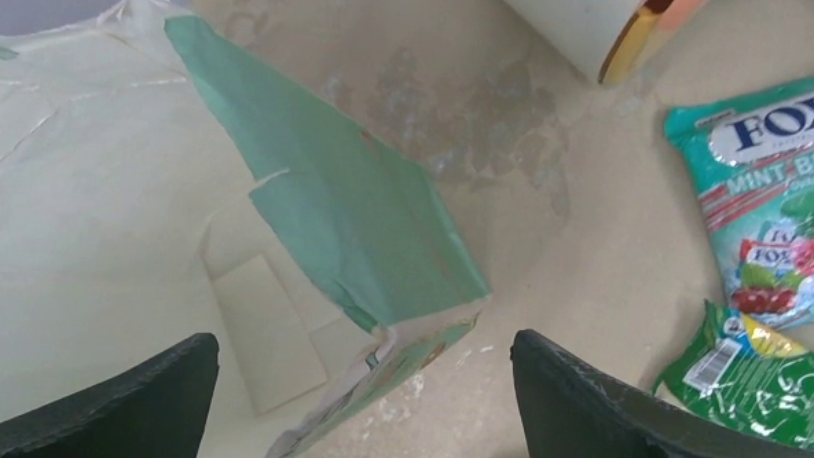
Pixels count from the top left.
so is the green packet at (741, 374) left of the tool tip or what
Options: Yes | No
No
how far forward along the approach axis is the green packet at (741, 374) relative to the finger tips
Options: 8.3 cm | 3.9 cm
8.3 cm
